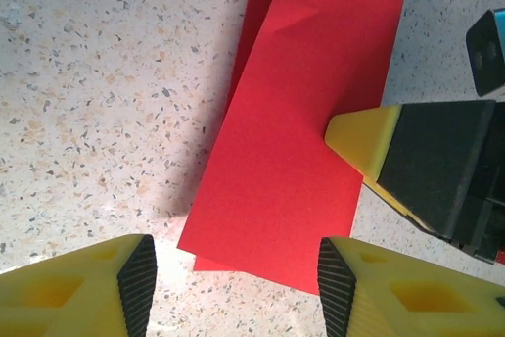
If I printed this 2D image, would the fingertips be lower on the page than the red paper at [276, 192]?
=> yes
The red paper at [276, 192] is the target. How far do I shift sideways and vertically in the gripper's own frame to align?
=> 1.9 cm right / 4.7 cm down
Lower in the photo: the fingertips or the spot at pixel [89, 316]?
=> the spot at pixel [89, 316]
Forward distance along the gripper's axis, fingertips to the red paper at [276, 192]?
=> approx. 8.2 cm
